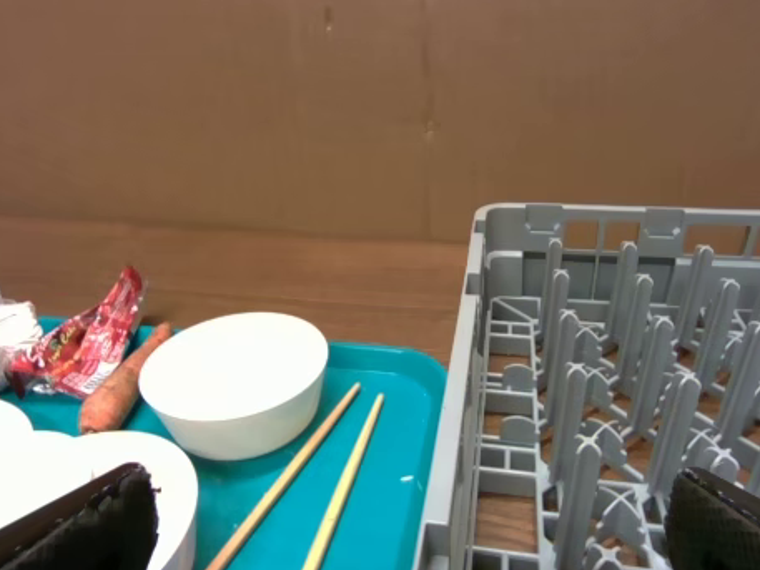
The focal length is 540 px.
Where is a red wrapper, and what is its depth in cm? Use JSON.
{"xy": [69, 364], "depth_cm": 40.9}
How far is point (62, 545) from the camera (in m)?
0.071
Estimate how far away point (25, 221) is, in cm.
75.5
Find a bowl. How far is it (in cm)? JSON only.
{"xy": [231, 376], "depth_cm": 38.6}
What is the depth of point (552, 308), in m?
0.413
